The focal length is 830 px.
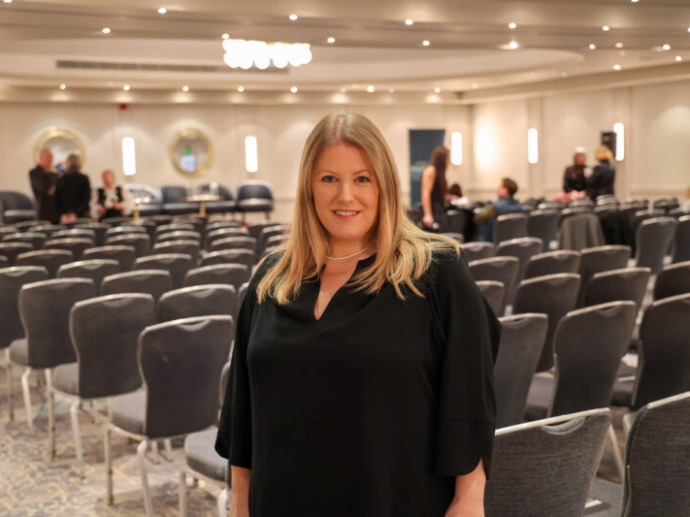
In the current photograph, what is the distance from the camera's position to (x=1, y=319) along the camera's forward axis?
232 inches

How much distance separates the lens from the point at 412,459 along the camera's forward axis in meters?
1.74

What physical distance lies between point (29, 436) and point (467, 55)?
1470 centimetres

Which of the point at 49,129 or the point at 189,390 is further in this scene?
the point at 49,129

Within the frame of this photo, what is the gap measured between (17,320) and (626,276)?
419cm

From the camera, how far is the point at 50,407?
504 centimetres

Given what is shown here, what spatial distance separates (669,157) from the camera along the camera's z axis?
724 inches

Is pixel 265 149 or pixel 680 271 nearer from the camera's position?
pixel 680 271

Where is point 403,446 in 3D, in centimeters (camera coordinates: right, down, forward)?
(12, 39, 174)

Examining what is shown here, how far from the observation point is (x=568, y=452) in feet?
7.09

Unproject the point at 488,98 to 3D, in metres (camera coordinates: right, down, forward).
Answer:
(3.63, -4.05, 21.01)

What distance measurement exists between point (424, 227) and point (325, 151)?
7.79 m

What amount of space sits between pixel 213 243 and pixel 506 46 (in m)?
6.56

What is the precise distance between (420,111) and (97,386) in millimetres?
18175

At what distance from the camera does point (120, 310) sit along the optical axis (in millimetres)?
4601

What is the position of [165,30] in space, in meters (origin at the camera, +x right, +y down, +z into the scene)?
(-2.29, -2.91, 10.56)

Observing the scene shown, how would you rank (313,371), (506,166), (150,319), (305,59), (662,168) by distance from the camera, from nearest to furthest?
(313,371) → (150,319) → (305,59) → (662,168) → (506,166)

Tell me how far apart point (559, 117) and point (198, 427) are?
18119mm

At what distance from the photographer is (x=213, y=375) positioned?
4.05 metres

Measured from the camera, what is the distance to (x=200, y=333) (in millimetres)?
3952

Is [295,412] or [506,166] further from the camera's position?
[506,166]

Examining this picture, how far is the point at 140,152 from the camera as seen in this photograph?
781 inches

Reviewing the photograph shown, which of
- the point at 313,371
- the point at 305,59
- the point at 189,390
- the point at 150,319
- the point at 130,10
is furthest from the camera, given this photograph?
the point at 305,59
